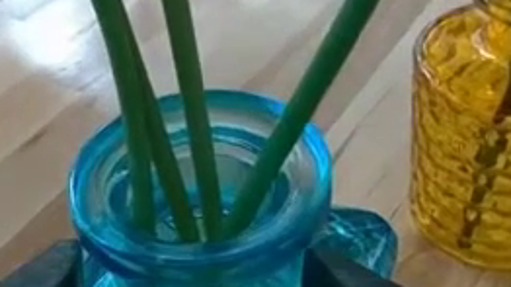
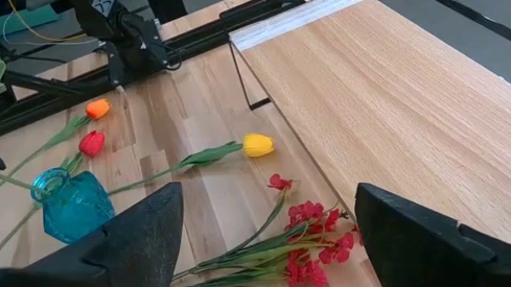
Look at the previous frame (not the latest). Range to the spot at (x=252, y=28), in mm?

389 millimetres

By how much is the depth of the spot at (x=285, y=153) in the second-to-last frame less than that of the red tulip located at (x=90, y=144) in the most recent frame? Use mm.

457 millimetres

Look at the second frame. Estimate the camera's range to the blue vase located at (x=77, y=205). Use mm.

401 millimetres

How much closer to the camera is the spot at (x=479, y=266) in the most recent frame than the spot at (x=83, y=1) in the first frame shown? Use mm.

368 millimetres

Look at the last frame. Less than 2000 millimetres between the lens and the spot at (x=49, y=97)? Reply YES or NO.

YES

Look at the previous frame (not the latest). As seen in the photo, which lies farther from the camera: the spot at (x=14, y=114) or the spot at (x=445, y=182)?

The spot at (x=14, y=114)

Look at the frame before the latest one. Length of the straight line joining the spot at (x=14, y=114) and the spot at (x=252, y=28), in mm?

150 millimetres

